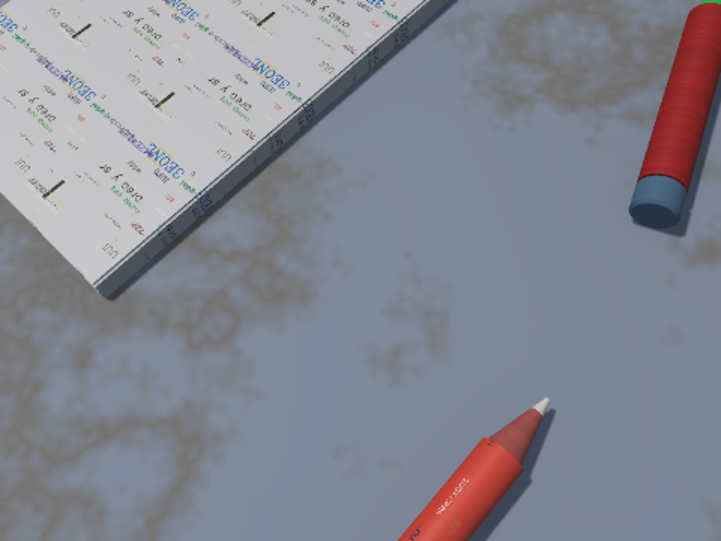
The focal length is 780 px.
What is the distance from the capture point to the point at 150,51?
297mm

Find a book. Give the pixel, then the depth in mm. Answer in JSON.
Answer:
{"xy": [143, 105], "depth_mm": 285}

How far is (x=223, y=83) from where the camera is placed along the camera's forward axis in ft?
0.94

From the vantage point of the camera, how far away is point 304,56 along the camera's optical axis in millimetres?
291

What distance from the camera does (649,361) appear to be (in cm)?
24.3

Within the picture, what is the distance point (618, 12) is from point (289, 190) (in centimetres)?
14.7

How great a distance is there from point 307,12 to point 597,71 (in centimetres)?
11.2

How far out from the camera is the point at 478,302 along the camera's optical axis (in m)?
0.26

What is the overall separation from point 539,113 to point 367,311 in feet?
0.33

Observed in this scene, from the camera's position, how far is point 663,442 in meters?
0.23

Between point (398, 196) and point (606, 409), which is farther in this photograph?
point (398, 196)

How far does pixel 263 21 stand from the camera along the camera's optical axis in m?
0.30

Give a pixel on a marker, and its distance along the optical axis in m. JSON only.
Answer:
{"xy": [682, 116], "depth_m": 0.263}

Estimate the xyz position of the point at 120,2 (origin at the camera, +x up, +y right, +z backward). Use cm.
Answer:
(10.7, -9.5, -30.9)

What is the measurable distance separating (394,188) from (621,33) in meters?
0.11

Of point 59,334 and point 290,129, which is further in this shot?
point 290,129

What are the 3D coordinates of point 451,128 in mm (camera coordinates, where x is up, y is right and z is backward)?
(52, 33, -286)

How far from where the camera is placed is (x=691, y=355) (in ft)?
0.80
